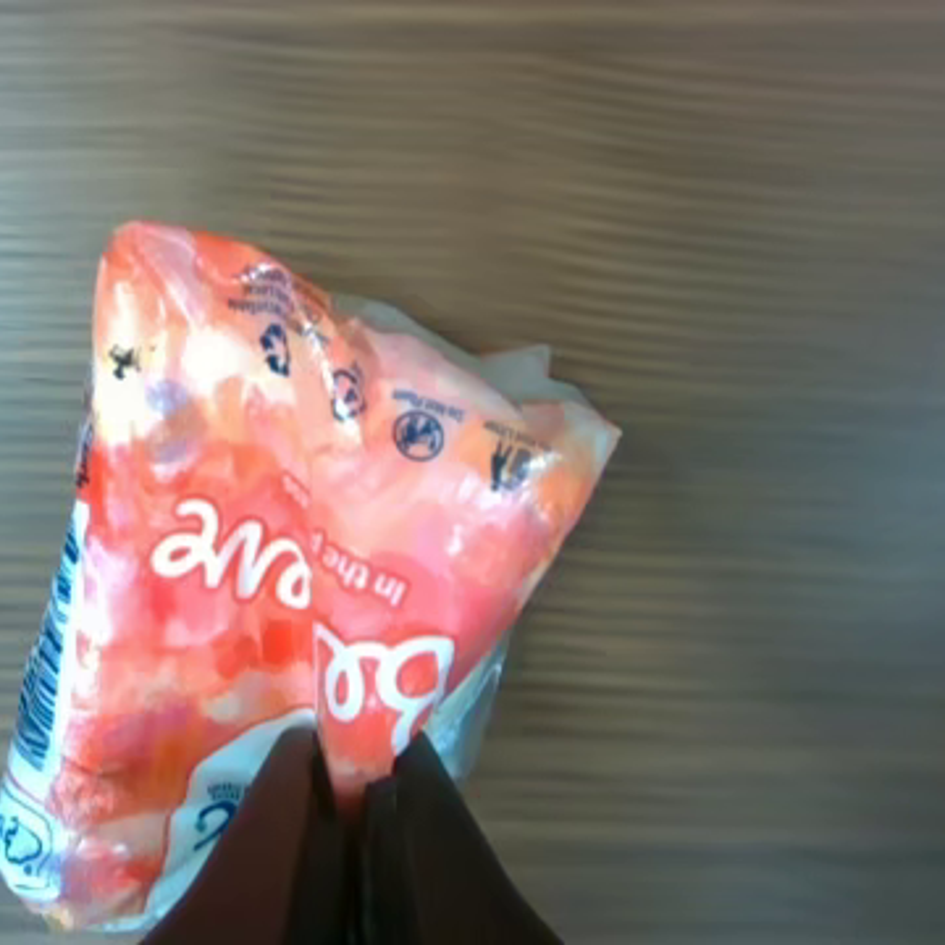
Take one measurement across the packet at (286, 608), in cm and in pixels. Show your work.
Physical span ≈ 4.4 cm
Endpoints: (62, 565), (503, 651)
Span in pixels = sqrt((503 - 62)^2 + (651 - 565)^2) = 449 px
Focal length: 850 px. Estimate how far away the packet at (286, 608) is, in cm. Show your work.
Distance from the camera = focal length * physical span / span in pixels = 850 * 4.4 / 449 = 8.3 cm
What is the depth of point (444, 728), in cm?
8.6
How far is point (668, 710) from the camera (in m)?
0.116
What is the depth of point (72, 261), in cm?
10.5
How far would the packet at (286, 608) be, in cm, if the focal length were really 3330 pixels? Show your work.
Distance from the camera = focal length * physical span / span in pixels = 3330 * 4.4 / 449 = 32.6 cm
